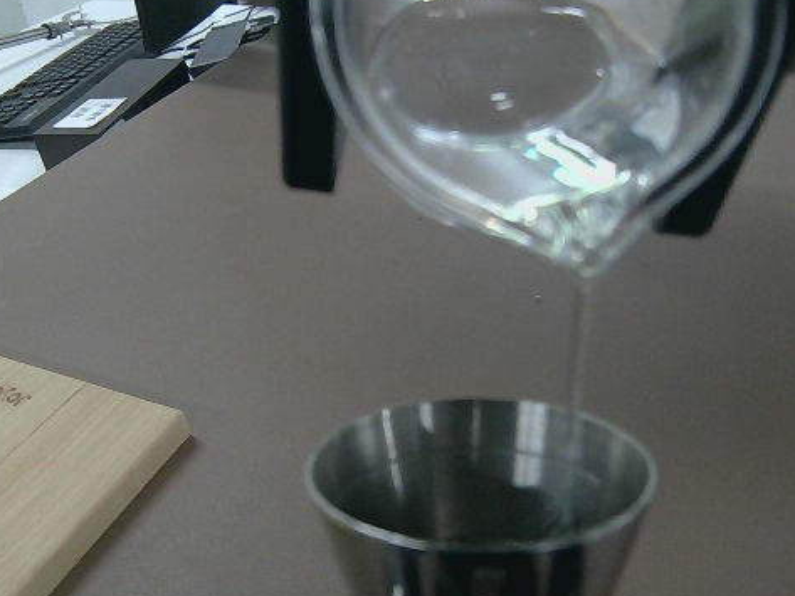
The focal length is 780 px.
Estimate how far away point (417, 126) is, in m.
0.096
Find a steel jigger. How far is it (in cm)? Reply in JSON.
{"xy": [486, 517], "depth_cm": 13.8}
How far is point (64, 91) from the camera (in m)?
1.049
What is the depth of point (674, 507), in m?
0.338
